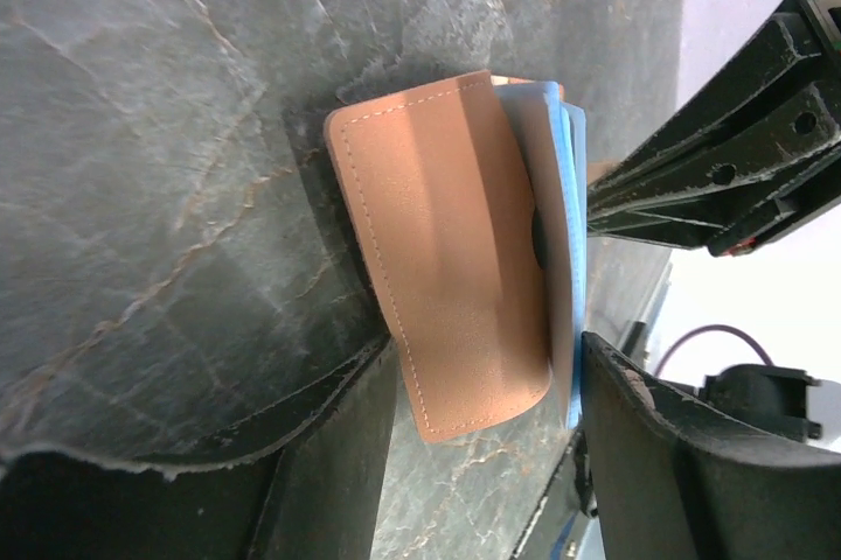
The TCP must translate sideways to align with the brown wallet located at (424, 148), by 0.014 meters to the left.
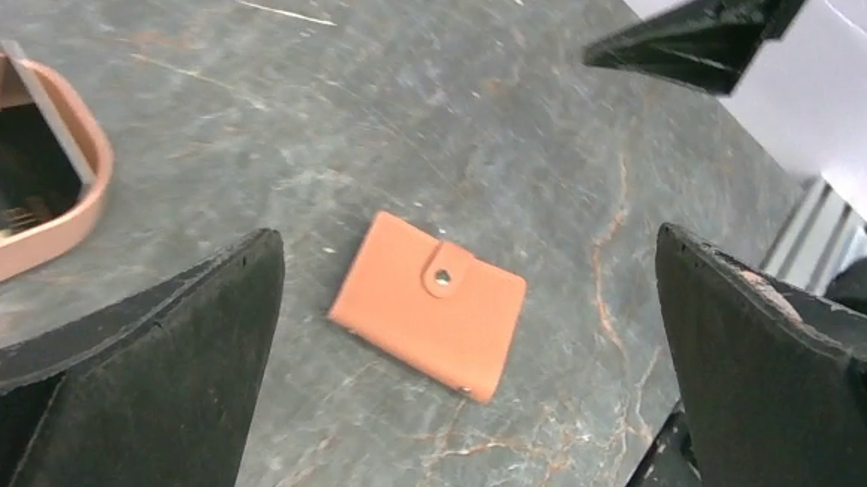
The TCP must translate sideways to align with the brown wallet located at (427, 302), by 0.025 meters to the left.
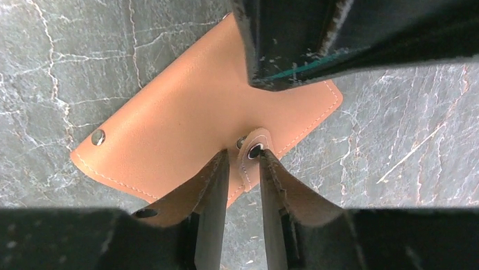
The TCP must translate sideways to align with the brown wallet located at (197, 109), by 0.019 meters to the left.
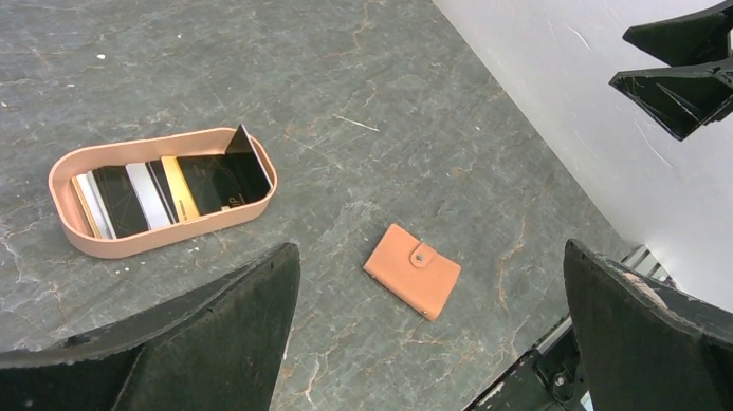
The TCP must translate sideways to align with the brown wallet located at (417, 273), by 0.018 meters to the left.
